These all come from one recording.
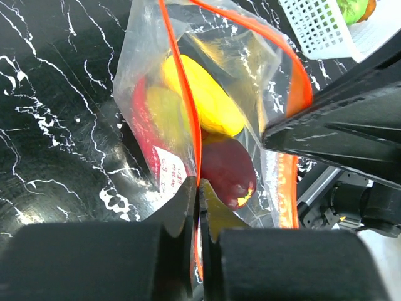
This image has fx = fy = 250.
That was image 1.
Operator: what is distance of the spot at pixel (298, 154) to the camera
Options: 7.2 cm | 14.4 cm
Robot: 14.4 cm
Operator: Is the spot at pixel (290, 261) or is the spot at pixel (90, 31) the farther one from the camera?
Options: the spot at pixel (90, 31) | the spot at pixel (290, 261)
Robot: the spot at pixel (90, 31)
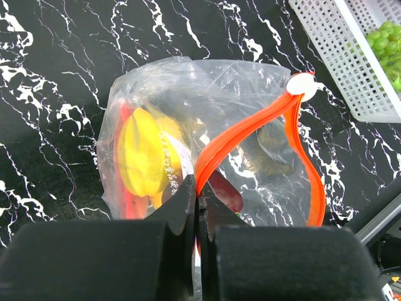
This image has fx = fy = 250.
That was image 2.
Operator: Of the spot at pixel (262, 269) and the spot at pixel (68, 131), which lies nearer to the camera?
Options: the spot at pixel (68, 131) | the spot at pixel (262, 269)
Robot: the spot at pixel (262, 269)
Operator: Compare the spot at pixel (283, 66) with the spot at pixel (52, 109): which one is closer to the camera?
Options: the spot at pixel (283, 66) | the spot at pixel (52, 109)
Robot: the spot at pixel (52, 109)
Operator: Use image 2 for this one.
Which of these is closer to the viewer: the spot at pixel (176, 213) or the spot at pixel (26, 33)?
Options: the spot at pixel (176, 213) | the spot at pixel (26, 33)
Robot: the spot at pixel (176, 213)
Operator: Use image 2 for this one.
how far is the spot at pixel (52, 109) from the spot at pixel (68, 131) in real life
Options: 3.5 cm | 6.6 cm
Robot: 3.5 cm
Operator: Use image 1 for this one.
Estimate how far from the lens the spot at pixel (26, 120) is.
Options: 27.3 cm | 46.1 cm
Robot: 27.3 cm
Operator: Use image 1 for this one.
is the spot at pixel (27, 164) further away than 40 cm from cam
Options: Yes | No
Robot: No
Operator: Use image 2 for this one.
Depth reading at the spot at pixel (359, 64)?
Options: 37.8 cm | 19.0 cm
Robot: 37.8 cm
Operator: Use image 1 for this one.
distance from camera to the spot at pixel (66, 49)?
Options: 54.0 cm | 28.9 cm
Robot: 28.9 cm
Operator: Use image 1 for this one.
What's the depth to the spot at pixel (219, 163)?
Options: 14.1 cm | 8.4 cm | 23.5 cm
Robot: 23.5 cm
